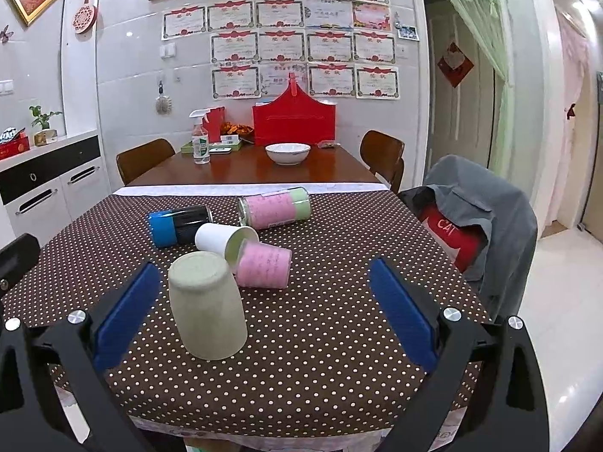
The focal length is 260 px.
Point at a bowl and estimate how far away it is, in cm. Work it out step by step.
Location: (283, 153)
Opposite edges: (267, 155), (308, 153)
Size in pixels = sqrt((308 - 267)^2 + (155 - 153)^2) = 41 px
Real size: about 14.9 cm
Distance from the camera = focal length * real size / size in pixels = 260 * 14.9 / 41 = 94.5 cm
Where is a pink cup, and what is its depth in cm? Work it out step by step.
Location: (263, 265)
Opposite edges: (237, 261), (289, 273)
Size in pixels = sqrt((289 - 237)^2 + (273 - 261)^2) = 53 px
Real size: about 6.9 cm
Distance from the camera = focal length * real size / size in pixels = 260 * 6.9 / 53 = 33.8 cm
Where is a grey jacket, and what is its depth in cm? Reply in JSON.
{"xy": [470, 195], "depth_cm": 58.5}
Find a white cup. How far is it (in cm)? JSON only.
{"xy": [207, 307], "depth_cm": 21.5}
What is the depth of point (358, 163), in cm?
96.1
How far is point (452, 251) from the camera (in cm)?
57.1
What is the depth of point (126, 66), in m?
1.39
